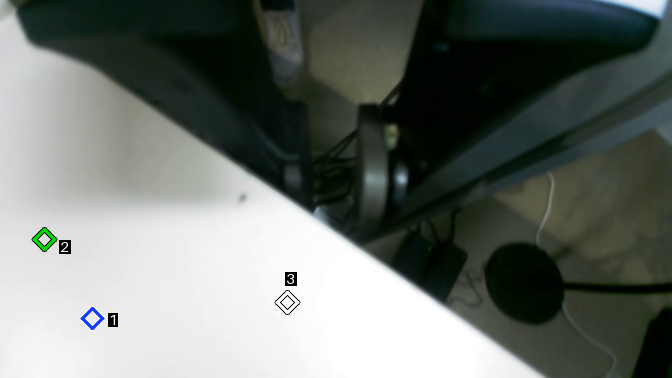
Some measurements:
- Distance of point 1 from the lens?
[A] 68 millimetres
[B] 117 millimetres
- A
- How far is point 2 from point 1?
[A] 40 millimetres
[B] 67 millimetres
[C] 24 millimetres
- C
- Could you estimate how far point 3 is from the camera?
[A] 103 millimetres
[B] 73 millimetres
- B
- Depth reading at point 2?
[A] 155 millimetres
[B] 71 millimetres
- B
